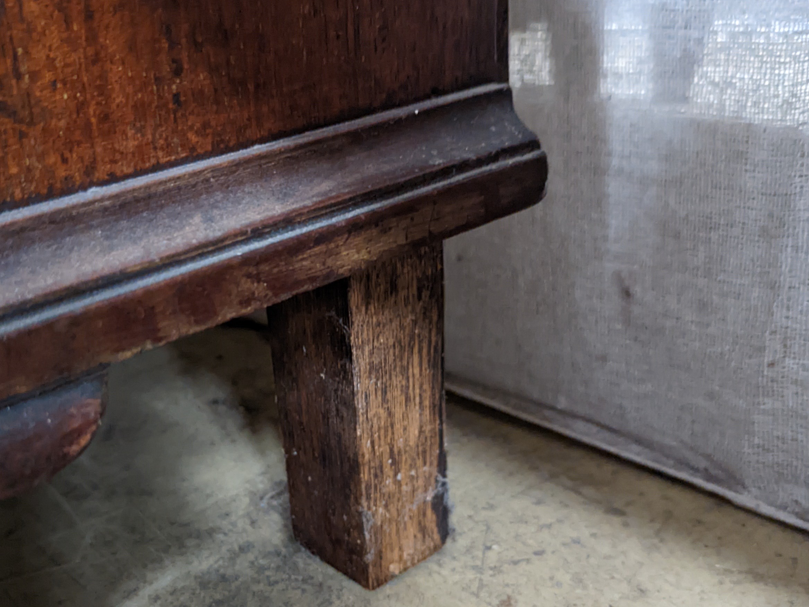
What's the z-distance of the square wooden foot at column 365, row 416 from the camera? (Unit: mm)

444 millimetres

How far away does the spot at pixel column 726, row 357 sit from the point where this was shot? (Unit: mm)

490 millimetres

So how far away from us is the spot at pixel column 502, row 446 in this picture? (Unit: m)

0.557 metres

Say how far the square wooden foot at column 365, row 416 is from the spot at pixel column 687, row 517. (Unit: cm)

14.6 centimetres

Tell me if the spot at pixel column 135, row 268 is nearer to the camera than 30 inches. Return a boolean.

True

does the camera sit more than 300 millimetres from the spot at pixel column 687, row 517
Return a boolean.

True

